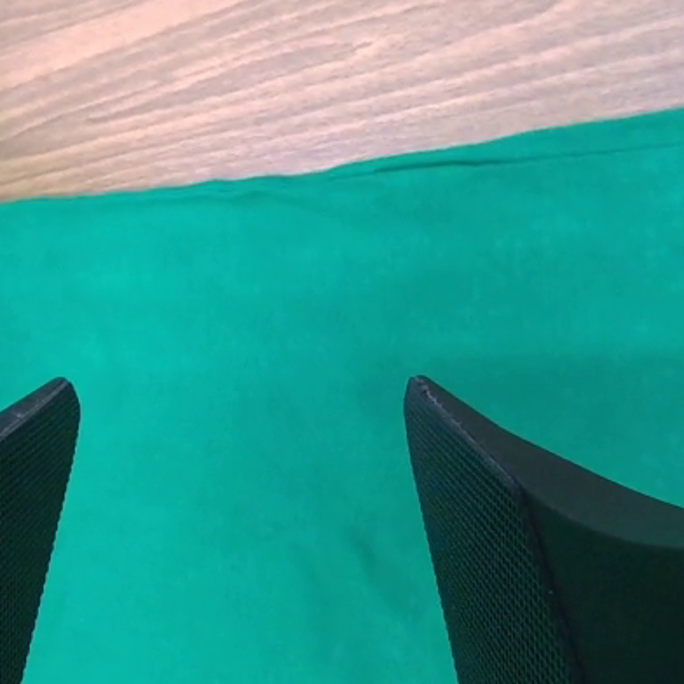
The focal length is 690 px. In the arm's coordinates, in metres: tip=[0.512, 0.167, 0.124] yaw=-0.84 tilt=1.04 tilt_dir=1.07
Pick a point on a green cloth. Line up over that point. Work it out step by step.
Green cloth: at (602, 281)
Going straight down, the gripper lands at: (394, 379)
Gap right in the picture ≈ 0.068 m
Gap up in the picture ≈ 0.029 m
Picture right, in the arm's axes = (cos(yaw), sin(yaw)) = (cos(-0.84), sin(-0.84)) = (0.667, -0.745)
Picture up, in the arm's axes = (-sin(yaw), cos(yaw)) = (0.745, 0.667)
Move = gap right × picture right + gap up × picture up = 0.068 × (0.667, -0.745) + 0.029 × (0.745, 0.667) = (0.067, -0.031) m
New position = tip + move = (0.512, 0.167) + (0.067, -0.031) = (0.579, 0.136) m
Distance to move = √(0.067² + (-0.031)²) = 0.074 m
Lined up already (within 0.02 m)? 0.074 ≥ 0.02, so no
